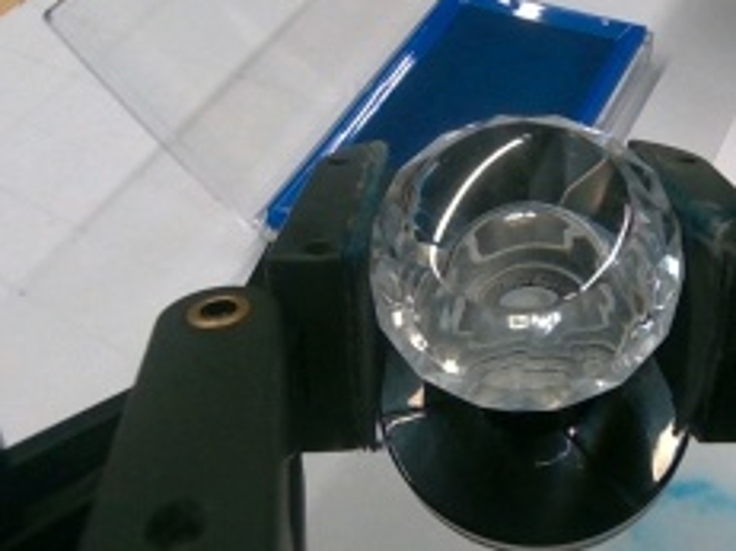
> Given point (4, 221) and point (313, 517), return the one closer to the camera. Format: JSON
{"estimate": "point (313, 517)"}
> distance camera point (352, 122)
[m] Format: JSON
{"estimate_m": 0.250}
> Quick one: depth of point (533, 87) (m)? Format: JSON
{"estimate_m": 0.240}
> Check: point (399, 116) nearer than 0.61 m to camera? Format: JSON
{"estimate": true}
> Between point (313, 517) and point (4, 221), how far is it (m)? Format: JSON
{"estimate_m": 0.178}
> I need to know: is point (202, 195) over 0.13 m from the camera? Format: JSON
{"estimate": true}
